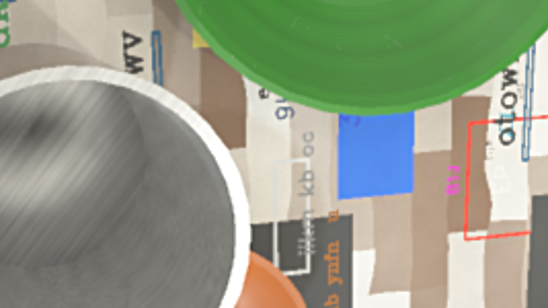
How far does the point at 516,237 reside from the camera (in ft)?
1.20

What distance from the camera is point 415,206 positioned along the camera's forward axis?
13.59 inches

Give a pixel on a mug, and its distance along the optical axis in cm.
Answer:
(64, 235), 29.2 cm

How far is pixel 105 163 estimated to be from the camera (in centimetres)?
29.3

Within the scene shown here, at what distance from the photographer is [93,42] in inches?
11.34

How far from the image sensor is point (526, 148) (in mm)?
358

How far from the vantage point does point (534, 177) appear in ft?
1.19
